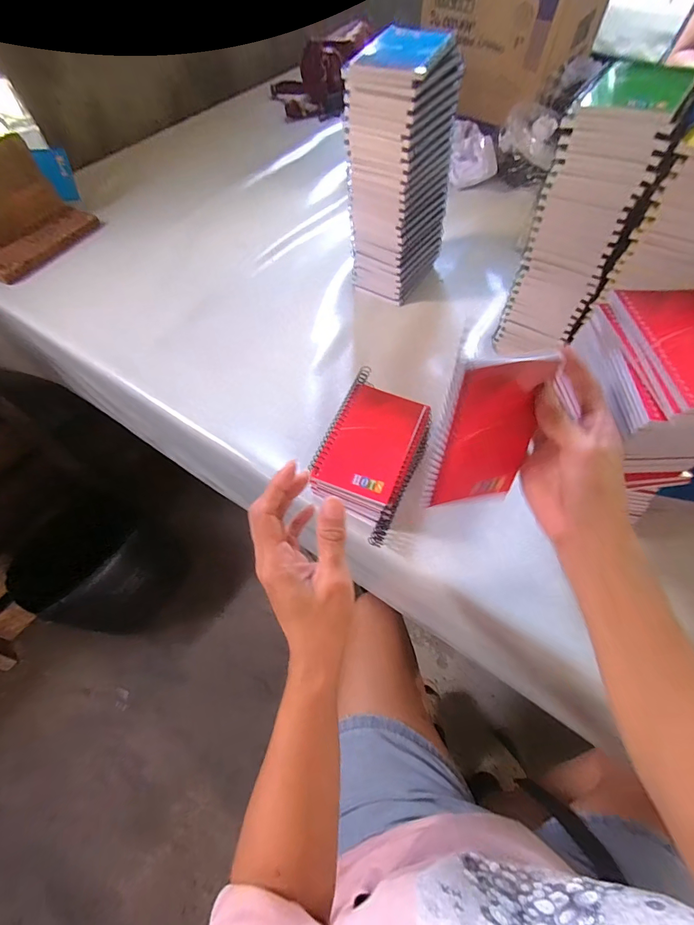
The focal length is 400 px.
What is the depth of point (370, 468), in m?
0.402
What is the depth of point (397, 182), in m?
0.486
